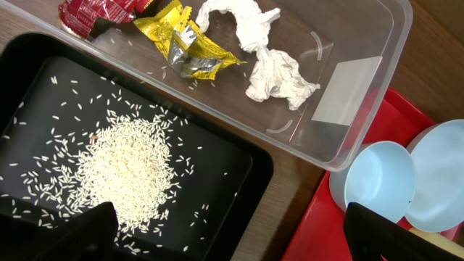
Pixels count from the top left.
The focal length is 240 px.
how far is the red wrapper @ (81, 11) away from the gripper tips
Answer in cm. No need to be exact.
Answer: About 23cm
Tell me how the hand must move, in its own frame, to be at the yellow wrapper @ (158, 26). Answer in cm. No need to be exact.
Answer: 8cm to the left, then 6cm up, then 20cm forward
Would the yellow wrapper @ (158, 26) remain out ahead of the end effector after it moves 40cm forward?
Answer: No
